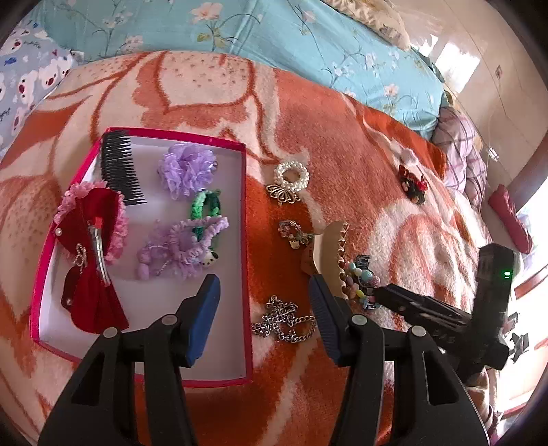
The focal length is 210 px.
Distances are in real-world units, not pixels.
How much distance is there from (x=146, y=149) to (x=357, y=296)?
33.8cm

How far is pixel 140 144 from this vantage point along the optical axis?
249 millimetres

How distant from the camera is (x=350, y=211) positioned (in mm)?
314

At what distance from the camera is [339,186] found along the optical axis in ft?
1.126

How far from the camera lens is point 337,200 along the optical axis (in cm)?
32.2

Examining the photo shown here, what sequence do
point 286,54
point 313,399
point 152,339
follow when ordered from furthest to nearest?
point 286,54 → point 313,399 → point 152,339

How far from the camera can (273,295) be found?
0.746 feet

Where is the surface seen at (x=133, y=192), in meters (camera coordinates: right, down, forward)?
(-0.152, -0.038, 0.212)

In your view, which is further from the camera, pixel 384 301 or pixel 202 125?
pixel 202 125

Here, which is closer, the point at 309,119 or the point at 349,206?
the point at 349,206

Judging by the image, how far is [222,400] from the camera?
0.139 metres

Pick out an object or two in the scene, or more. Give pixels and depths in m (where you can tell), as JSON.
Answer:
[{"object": "shallow pink-rimmed white box", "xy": [240, 219], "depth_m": 0.235}, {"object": "turquoise floral pillows", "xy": [274, 31]}, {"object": "pearl ring tie", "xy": [291, 176]}, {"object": "silver chain", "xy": [284, 320]}, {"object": "orange-and-cream patterned blanket", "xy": [212, 89], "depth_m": 0.351}, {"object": "pastel bead bracelet", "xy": [362, 284]}]

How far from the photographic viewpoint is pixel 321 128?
0.402 m

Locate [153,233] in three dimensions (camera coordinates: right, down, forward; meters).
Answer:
(-0.109, 0.009, 0.189)

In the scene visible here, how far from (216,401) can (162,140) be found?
0.318m

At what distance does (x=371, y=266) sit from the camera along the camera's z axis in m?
0.262

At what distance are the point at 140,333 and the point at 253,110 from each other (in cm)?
40.8

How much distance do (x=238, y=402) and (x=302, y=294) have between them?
14.1cm
